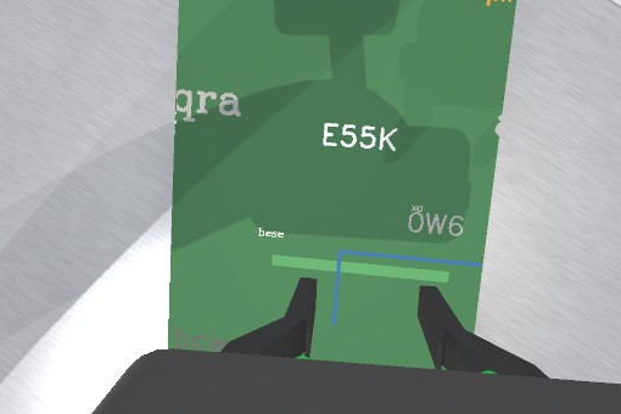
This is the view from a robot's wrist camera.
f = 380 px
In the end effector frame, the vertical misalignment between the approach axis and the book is 4.0 cm up.
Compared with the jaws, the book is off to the left.
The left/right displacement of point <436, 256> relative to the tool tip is 4.0 cm right.
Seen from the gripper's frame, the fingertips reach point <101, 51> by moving 13.9 cm left, 9.4 cm up and 7.7 cm forward.
